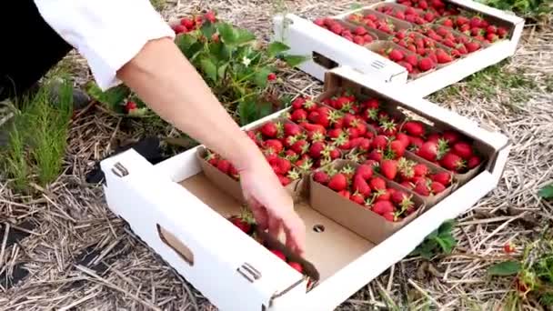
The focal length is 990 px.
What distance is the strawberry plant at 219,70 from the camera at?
1.78 m
